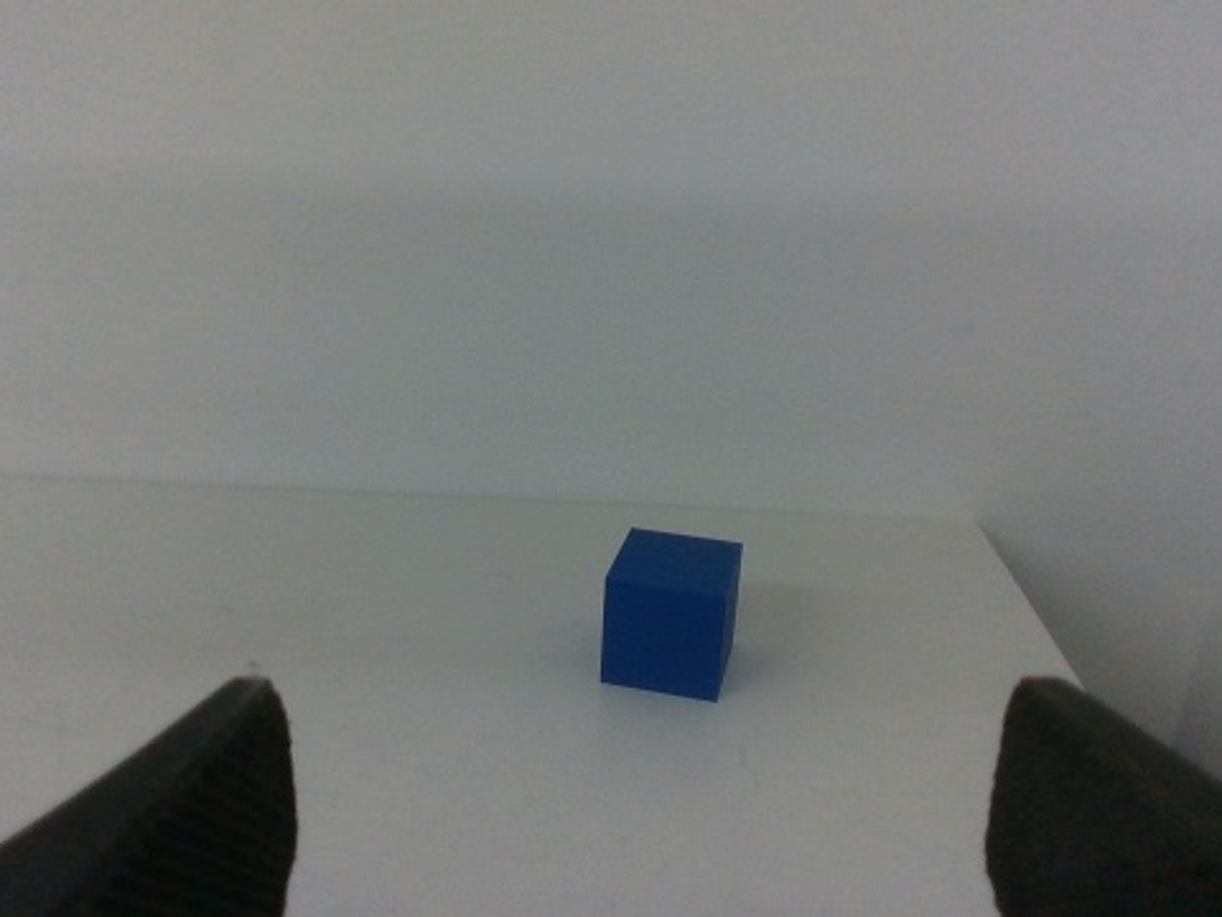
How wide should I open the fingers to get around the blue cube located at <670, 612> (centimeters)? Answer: The blue cube located at <670, 612>: about 5.3 cm.
